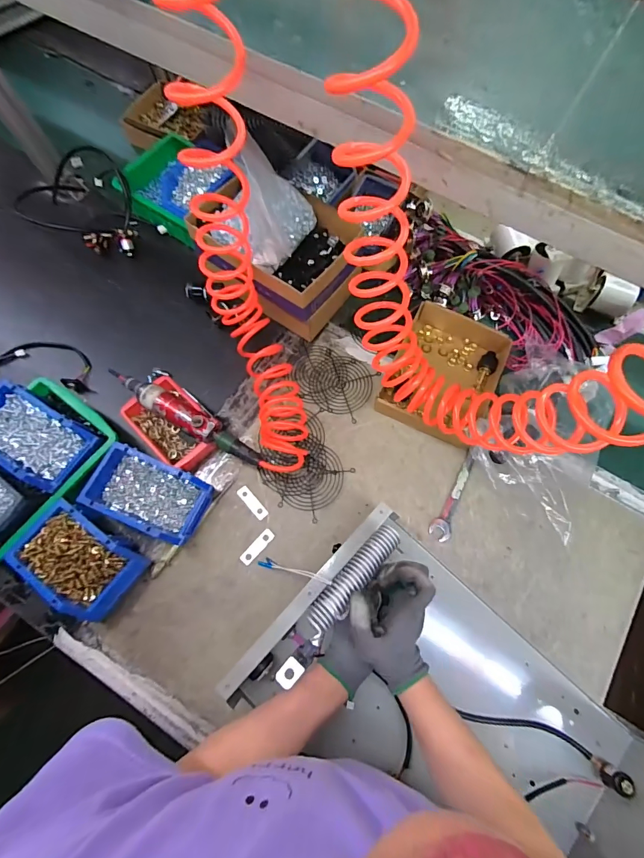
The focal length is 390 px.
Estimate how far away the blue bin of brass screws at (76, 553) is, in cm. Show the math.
Edge pixels: (36, 529), (119, 601)
Physical size ≈ 16.2 cm
Size in pixels = sqrt((119 - 36)^2 + (601 - 529)^2) = 110 px
Depth = focal length * physical size / size in pixels = 390 * 16.2 / 110 = 57.4 cm
